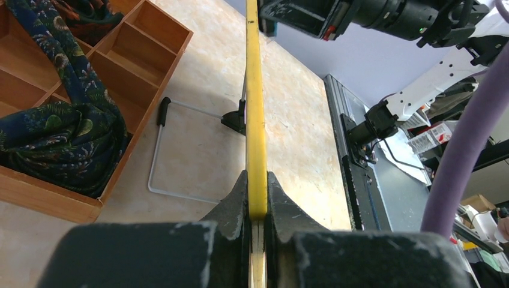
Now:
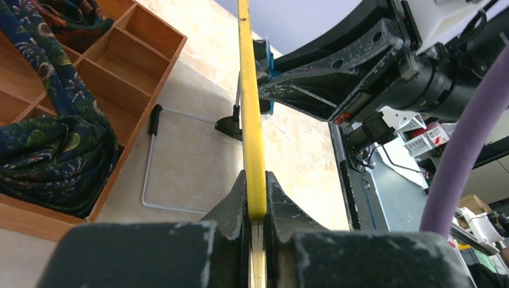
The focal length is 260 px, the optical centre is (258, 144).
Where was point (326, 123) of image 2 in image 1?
[329, 119]
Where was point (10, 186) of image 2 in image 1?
[29, 166]
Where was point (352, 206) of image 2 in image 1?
[353, 200]
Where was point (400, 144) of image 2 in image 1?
[404, 141]
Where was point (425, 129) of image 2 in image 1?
[430, 126]
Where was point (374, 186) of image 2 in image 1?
[376, 182]
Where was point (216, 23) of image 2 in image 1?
[222, 19]
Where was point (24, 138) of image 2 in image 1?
[42, 122]
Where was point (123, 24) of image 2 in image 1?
[132, 18]
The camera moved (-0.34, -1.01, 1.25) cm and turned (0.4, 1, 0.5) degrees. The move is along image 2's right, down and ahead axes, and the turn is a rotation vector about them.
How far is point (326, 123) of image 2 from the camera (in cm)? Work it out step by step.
Match in image 1: (329, 119)
Lens distortion: small
With the camera's turn undone = (329, 119) rotated by (-0.4, -1, -0.5) degrees = (324, 120)
Shift in y = 120 - 123 = -3 px, too small to triangulate
Estimated depth ≈ 77.9 cm
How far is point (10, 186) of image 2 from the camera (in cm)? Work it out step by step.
Match in image 1: (29, 166)
Lens distortion: small
With the camera's turn undone = (29, 166) rotated by (-0.4, -1, -0.5) degrees = (21, 170)
Shift in y = 170 - 186 = -16 px
Pixels from centre = 170 - 144 = 26 px
Depth = (focal length * move down - pixels from centre * move ahead) / shift = (260 * (-1.01) - 26 * 1.25) / (-16) = (-262.6 - 32.5) / (-16) = -295.1 / (-16) = 18.4 cm
